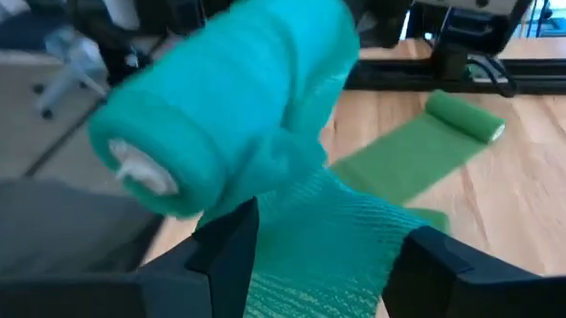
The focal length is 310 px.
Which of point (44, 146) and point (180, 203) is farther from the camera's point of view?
point (44, 146)

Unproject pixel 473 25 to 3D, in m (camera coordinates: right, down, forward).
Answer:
(0.107, -0.075, 0.172)

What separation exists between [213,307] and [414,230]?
5.1 centimetres

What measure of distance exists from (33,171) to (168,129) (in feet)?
7.031

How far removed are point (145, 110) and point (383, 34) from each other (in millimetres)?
144

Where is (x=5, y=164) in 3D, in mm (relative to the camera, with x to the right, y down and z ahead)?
(-1638, 31, 1808)

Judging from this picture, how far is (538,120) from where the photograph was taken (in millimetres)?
429

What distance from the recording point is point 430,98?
45.7 centimetres

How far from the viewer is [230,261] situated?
73 mm

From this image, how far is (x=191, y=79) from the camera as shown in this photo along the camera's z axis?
8.6 centimetres

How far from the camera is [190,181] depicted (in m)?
0.084

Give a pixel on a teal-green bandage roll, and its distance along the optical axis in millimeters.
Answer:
(229,88), 90 millimeters

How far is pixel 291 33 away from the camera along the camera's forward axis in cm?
10.4

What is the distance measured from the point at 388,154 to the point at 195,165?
1.222 ft

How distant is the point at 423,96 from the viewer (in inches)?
19.51

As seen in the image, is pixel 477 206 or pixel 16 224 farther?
pixel 16 224

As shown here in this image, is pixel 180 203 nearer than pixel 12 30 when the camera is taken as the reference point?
Yes

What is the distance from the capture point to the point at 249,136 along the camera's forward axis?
3.75 inches
